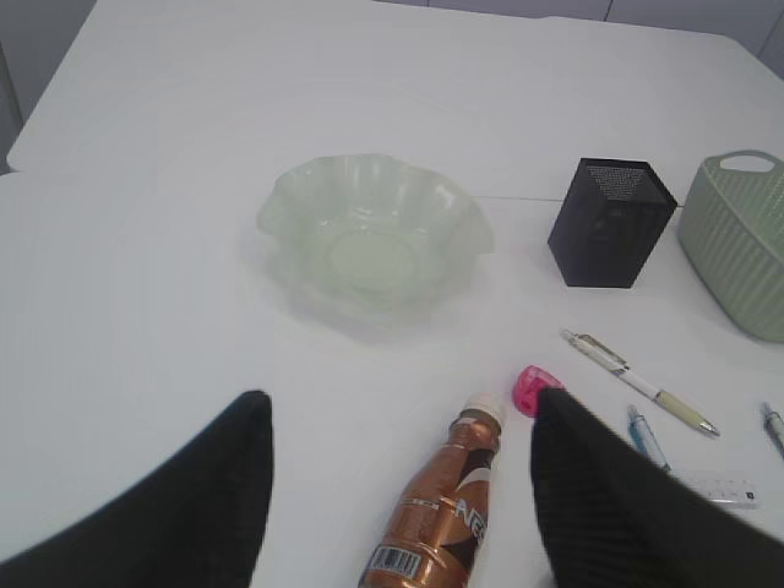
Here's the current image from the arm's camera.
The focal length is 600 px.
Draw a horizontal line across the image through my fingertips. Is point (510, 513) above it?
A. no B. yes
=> A
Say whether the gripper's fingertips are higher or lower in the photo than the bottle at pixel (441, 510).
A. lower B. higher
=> B
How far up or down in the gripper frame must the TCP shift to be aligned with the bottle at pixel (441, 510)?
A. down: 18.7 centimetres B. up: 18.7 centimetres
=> A
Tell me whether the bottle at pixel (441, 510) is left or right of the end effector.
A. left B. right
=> B
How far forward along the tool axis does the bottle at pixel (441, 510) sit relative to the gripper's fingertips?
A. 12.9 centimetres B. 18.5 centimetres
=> B
